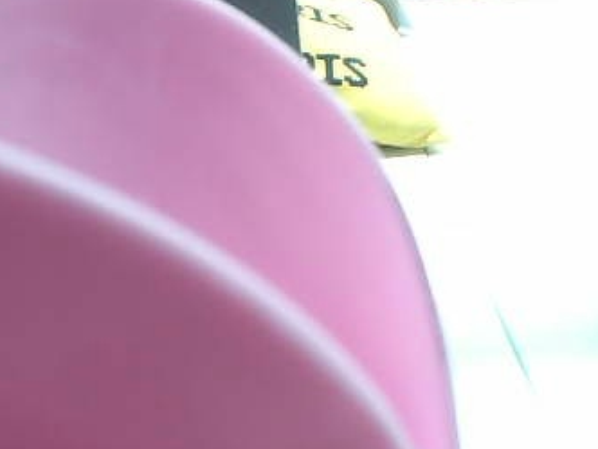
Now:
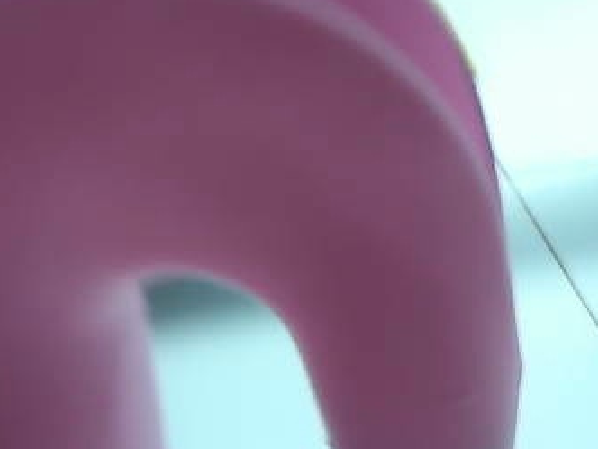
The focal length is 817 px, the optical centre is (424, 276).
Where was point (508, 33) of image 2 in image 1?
[487, 93]
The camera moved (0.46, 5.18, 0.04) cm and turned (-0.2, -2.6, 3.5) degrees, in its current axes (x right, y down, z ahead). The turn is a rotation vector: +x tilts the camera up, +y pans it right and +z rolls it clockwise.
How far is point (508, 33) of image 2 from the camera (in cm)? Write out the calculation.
In image 1: (487, 93)
Lens distortion: small
Without the rotation = (487, 93) rotated by (0.2, 2.6, -3.5) degrees = (513, 85)
Disparity in y = 85 - 33 = 52 px
Pixels from centre = 85 - 276 = -191 px
Depth = (focal length * move down - pixels from centre * move ahead) / disparity = (817 * 5.18 - (-191) * 0.04) / 52 = (4232.06 - (-7.64)) / 52 = 4239.7 / 52 = 81.5 cm
